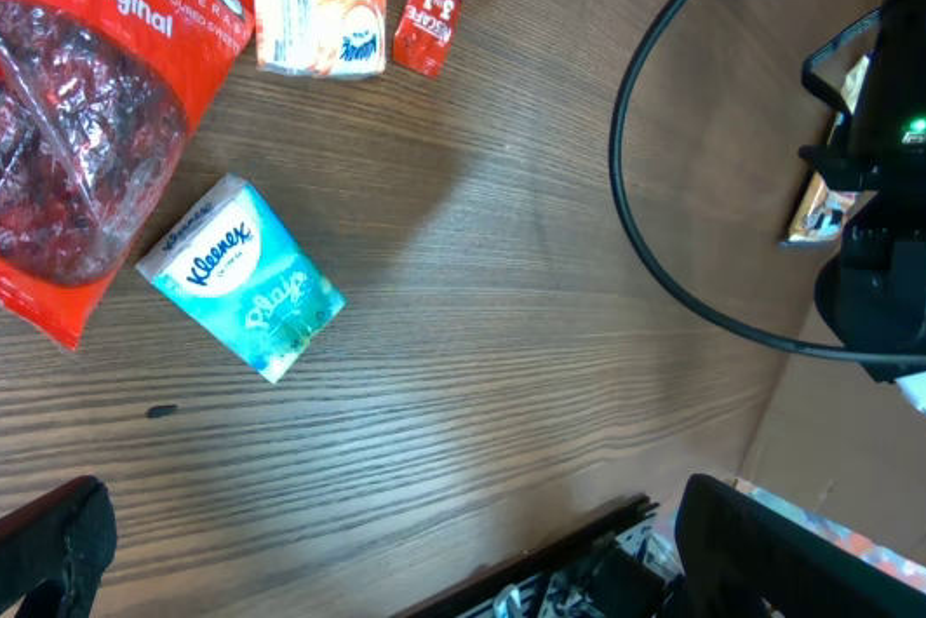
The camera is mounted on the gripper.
Is the gripper currently to the right of the teal tissue pack, so that it must move left? Write 1 for yes and 0 for no.
1
Left of the end effector or right of it, where's the red bag at (25,96)?
left
Which way must you shift to be aligned with the red packet at (423,35): left or right?
right
Advance the TCP 50 cm along its approach direction: would it remain short of the red packet at (423,35)? Write 1 for yes and 0 for no.
0
Range to the teal tissue pack?
around 21.1 cm
By how much should the gripper move forward to bring its tips level with the red bag at (25,96)?
around 7.5 cm
Would the jaws have to travel up or down in the wrist-cam image to be aimed directly at the red packet at (423,35)?
up
